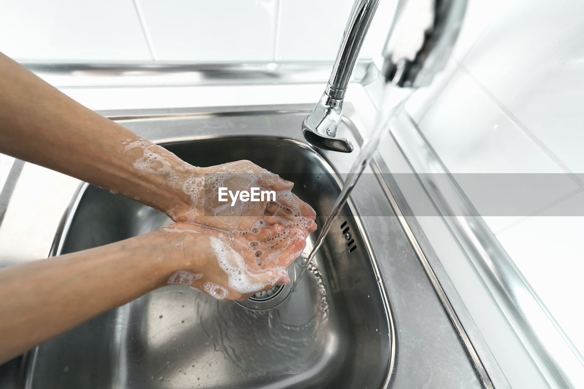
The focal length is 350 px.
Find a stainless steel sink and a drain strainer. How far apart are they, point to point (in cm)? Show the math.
Stainless steel sink: at (229, 332), depth: about 38.0 cm
Drain strainer: at (270, 295), depth: about 40.2 cm
Difference across the image: about 5.4 cm
Depth difference = 40.2 - 38.0 = 2.2 cm
Total distance = sqrt(difference across the image^2 + depth difference^2) = sqrt(5.4^2 + 2.2^2) = 5.8 cm
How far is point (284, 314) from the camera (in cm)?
39.4
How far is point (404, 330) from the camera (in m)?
0.31
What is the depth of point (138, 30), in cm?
39.6
